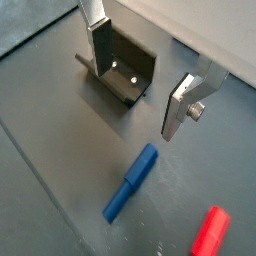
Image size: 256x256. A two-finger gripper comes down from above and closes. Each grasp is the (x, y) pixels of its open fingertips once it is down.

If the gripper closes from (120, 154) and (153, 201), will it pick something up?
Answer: Yes

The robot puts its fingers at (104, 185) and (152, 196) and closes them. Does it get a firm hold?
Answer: Yes

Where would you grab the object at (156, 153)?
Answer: [[120, 170], [143, 197]]

